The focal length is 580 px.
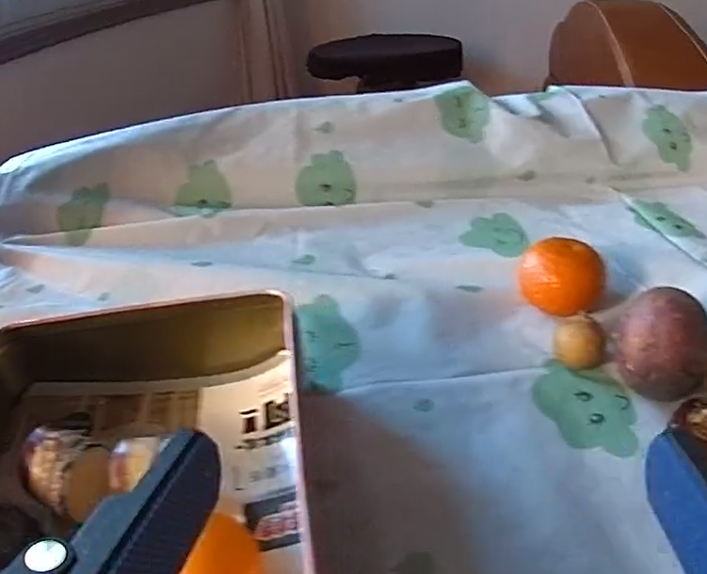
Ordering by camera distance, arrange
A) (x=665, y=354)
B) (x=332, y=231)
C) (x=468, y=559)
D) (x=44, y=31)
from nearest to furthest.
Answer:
(x=468, y=559) → (x=665, y=354) → (x=332, y=231) → (x=44, y=31)

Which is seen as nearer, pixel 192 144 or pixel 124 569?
pixel 124 569

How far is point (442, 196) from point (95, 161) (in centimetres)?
27.3

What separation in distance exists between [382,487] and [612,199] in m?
0.30

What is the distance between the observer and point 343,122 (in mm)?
428

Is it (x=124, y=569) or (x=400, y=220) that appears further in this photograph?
(x=400, y=220)

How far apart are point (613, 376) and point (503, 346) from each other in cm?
5.4

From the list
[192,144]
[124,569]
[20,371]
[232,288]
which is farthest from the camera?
[192,144]

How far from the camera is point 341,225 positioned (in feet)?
1.25

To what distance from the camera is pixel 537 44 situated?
224.3cm

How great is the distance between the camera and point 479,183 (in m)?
0.41

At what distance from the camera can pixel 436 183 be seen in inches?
16.11

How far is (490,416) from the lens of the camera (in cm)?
22.8

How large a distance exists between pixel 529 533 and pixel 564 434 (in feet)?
0.17

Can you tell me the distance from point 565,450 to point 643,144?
311 millimetres

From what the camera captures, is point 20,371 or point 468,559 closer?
point 468,559

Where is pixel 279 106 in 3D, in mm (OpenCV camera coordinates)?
(-62, -143, 442)

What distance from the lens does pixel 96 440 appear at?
0.23m

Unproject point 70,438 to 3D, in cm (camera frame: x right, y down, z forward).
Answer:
(-10.7, 5.6, 19.2)

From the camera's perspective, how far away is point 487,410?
23.1 cm

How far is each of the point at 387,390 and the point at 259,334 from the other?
0.06 m

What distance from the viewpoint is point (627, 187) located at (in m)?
0.41

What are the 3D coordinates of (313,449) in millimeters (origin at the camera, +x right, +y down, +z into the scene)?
(-17, 64, 222)
